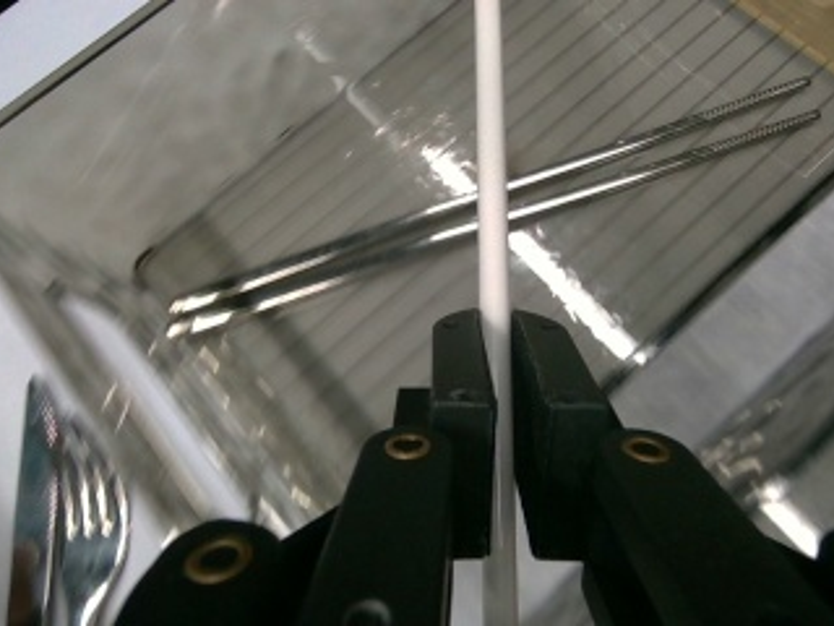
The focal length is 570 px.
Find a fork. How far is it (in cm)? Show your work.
Location: (95, 496)
Edge pixels: (64, 522), (127, 524)
Apparent size = sqrt((127 - 64)^2 + (524 - 522)^2) = 63 px
Physical size: about 2.2 cm
Depth = focal length * physical size / apparent size = 570 * 2.2 / 63 = 19.9 cm
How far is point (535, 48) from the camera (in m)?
0.22
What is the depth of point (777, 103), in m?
0.20
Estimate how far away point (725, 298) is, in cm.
18.7
